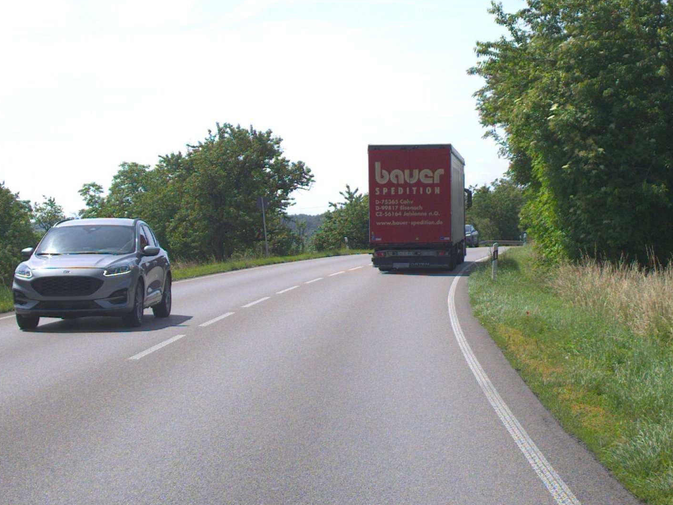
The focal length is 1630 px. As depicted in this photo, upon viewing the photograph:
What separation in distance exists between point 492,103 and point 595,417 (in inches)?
1231

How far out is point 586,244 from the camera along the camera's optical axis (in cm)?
3496

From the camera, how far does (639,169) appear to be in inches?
1345

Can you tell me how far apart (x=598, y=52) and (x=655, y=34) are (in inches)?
82.9

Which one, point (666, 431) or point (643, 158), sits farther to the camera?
point (643, 158)

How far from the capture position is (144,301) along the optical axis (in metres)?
24.9

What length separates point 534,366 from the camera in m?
17.4

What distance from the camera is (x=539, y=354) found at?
18.5m

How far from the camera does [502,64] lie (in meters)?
38.8

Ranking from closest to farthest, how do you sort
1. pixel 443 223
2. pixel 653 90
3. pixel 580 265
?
pixel 580 265 → pixel 653 90 → pixel 443 223

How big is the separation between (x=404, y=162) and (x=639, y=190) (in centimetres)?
1617

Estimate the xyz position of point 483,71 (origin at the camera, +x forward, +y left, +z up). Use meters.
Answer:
(42.58, -3.84, 4.71)

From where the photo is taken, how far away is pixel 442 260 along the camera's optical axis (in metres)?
49.0

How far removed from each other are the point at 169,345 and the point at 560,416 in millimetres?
8194

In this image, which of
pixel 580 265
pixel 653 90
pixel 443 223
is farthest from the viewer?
pixel 443 223

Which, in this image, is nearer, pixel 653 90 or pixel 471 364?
pixel 471 364

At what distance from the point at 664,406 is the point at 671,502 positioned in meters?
4.24

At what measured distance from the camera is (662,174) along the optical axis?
34.1 m

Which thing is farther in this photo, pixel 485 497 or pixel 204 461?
pixel 204 461

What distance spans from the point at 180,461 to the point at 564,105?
25725 mm

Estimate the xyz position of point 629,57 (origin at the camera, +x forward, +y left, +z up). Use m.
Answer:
(35.23, -6.34, 4.20)

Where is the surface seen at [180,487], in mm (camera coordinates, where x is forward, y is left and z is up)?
(9378, 896, -1342)

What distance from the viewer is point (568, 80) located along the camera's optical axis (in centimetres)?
3575
